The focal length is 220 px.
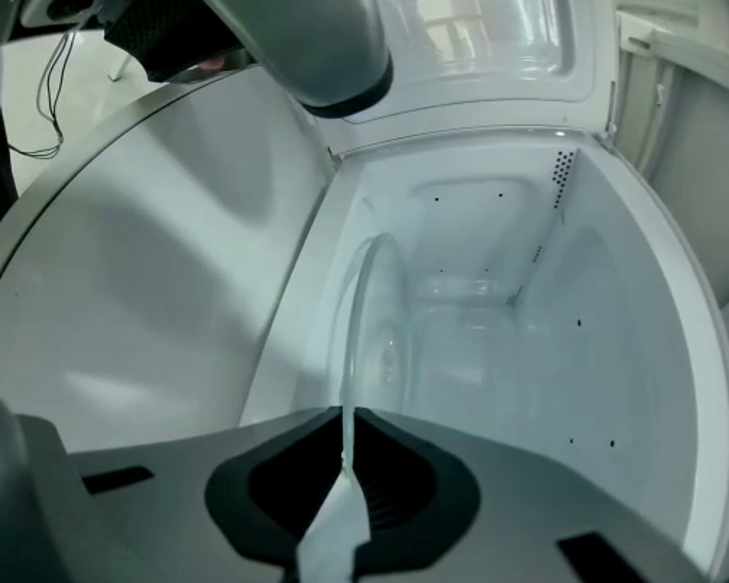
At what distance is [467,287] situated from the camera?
0.304 m

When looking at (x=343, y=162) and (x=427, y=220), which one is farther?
(x=427, y=220)

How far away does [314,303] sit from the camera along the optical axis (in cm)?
12.1

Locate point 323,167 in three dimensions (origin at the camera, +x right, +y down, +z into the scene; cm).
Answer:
(-3.6, -11.2, 18.0)

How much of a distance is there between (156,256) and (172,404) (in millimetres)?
70

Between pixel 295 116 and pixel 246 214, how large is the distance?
10.4 centimetres

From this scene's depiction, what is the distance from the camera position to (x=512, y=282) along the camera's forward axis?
10.40 inches

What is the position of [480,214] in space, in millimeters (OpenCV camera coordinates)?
(115, -75, 199)

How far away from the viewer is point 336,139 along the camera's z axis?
159 millimetres

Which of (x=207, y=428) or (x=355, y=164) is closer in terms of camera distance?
(x=207, y=428)

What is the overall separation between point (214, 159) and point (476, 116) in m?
0.174

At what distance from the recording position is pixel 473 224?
8.38 inches

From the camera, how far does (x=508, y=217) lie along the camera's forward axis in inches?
7.55

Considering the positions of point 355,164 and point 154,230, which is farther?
point 355,164

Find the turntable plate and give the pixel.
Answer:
(385, 352)

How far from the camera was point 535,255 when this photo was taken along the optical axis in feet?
0.697

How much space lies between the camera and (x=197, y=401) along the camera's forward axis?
0.284ft
